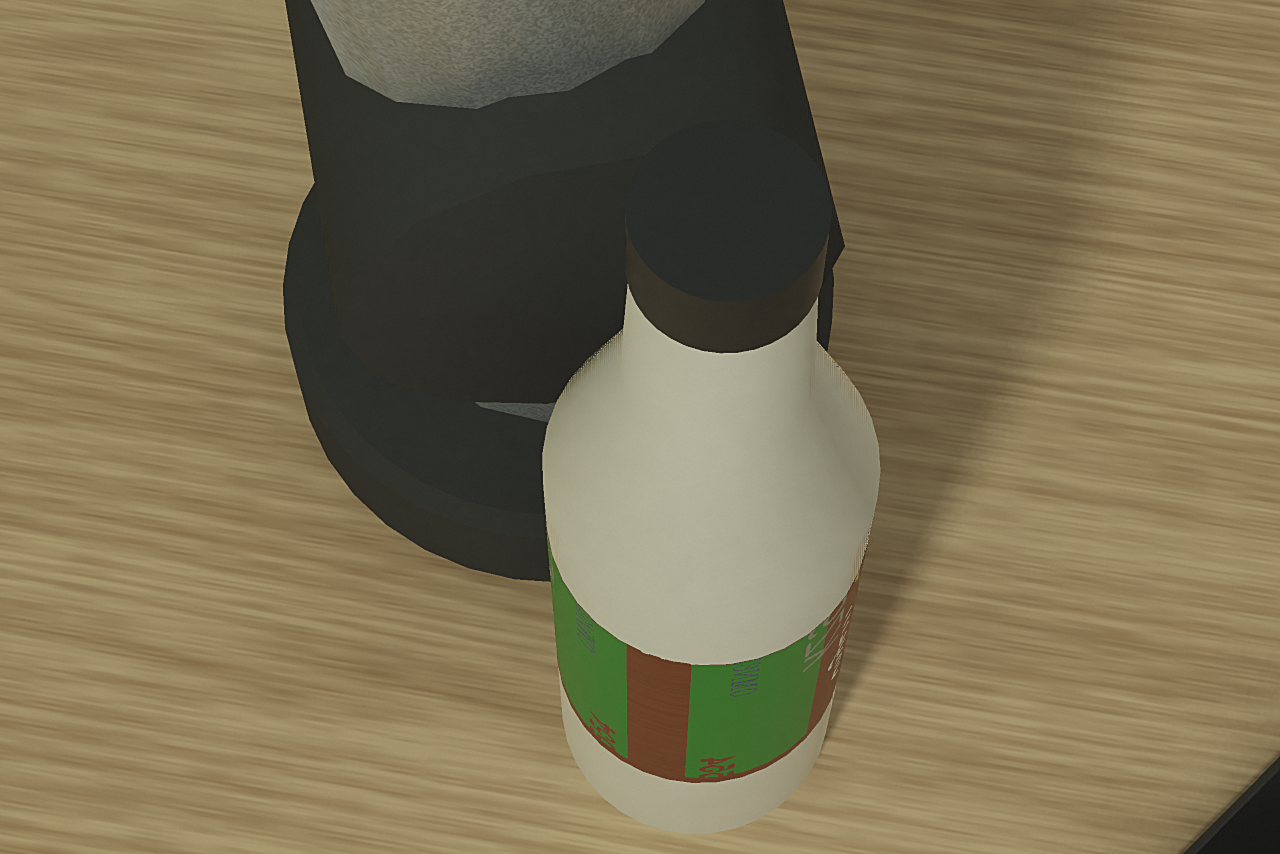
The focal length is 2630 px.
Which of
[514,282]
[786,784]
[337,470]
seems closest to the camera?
[514,282]

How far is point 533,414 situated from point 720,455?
16.1cm

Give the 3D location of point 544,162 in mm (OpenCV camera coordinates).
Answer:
(-16, -45, 449)

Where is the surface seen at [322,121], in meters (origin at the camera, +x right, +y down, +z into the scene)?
(-0.059, -0.057, 0.487)

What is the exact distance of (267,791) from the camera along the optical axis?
58.4cm

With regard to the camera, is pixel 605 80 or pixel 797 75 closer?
pixel 605 80

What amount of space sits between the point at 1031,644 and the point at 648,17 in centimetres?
20.8

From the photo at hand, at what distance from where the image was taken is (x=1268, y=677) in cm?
59.5

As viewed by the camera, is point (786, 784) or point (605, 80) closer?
point (605, 80)

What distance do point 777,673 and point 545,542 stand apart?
0.103 m

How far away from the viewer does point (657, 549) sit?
0.443 meters

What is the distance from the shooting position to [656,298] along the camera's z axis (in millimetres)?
383

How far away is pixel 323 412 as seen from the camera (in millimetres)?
586

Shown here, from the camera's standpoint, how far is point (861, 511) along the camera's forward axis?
45.7 cm

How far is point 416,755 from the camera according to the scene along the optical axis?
58.7cm

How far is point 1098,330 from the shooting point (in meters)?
0.630

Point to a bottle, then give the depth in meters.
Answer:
(709, 493), 0.430 meters
